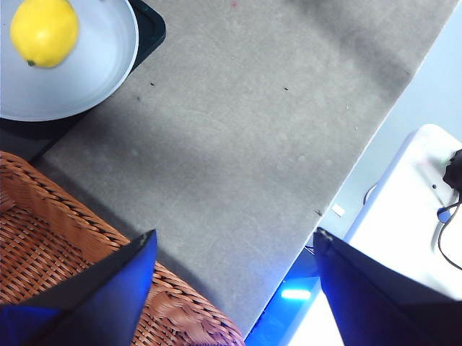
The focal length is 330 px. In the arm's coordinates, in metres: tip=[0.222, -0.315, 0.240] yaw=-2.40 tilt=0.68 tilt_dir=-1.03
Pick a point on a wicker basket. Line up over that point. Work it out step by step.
Wicker basket: pixel (43, 246)
Spot straight below the gripper: (203, 262)
Gap right in the image ≈ -0.154 m
Gap up in the image ≈ 0.015 m
Image right, in the arm's axes = (cos(yaw), sin(yaw)) = (cos(-2.40), sin(-2.40)) = (-0.737, -0.675)
Image up, in the arm's axes = (-sin(yaw), cos(yaw)) = (0.675, -0.737)
Move = gap right × image right + gap up × image up = -0.154 × (-0.737, -0.675) + 0.015 × (0.675, -0.737) = (0.124, 0.093) m
Target = tip + move = (0.222, -0.315) + (0.124, 0.093) = (0.346, -0.222) m
Distance to move = √(0.124² + 0.093²) = 0.155 m
Already lined up (within 0.02 m)? 0.155 ≥ 0.02, so no
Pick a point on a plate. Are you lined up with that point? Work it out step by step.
Plate: pixel (94, 80)
Spot straight below the gripper: (203, 262)
Gap right in the image ≈ -0.128 m
Gap up in the image ≈ 0.198 m
Image right, in the arm's axes = (cos(yaw), sin(yaw)) = (cos(-2.40), sin(-2.40)) = (-0.737, -0.675)
Image up, in the arm's axes = (-sin(yaw), cos(yaw)) = (0.675, -0.737)
Move = gap right × image right + gap up × image up = -0.128 × (-0.737, -0.675) + 0.198 × (0.675, -0.737) = (0.228, -0.060) m
Target = tip + move = (0.222, -0.315) + (0.228, -0.060) = (0.450, -0.375) m
Distance to move = √(0.228² + (-0.060)²) = 0.236 m
Lined up (within 0.02 m)? 0.236 ≥ 0.02, so no
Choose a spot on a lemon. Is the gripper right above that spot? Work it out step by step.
Lemon: pixel (45, 30)
Spot straight below the gripper: (203, 262)
Gap right in the image ≈ -0.166 m
Gap up in the image ≈ 0.221 m
Image right, in the arm's axes = (cos(yaw), sin(yaw)) = (cos(-2.40), sin(-2.40)) = (-0.737, -0.675)
Image up, in the arm's axes = (-sin(yaw), cos(yaw)) = (0.675, -0.737)
Move = gap right × image right + gap up × image up = -0.166 × (-0.737, -0.675) + 0.221 × (0.675, -0.737) = (0.272, -0.051) m
Target = tip + move = (0.222, -0.315) + (0.272, -0.051) = (0.494, -0.366) m
Distance to move = √(0.272² + (-0.051)²) = 0.277 m
Lined up (within 0.02 m)? 0.277 ≥ 0.02, so no
